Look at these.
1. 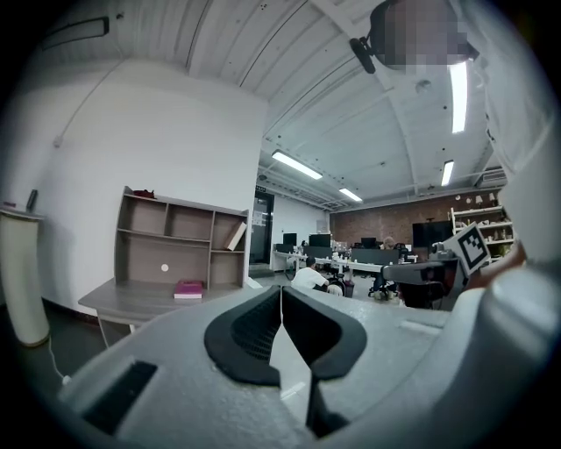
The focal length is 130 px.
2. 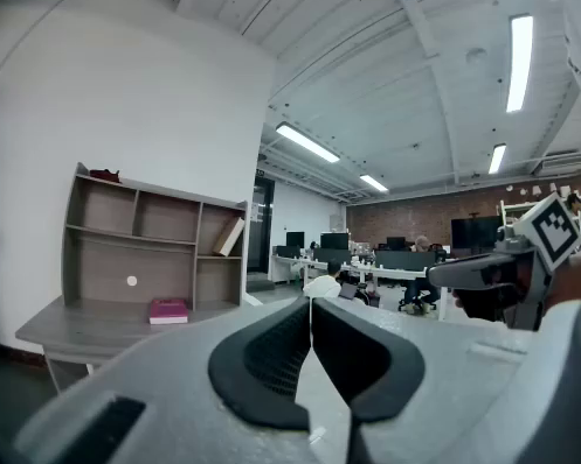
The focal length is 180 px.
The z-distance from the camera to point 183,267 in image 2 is ninety-one centimetres.
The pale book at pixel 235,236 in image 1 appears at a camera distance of ninety-one centimetres.
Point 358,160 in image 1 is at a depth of two hundred fifty-three centimetres.
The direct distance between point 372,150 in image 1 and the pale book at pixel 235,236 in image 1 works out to two hundred eighty-eight centimetres.
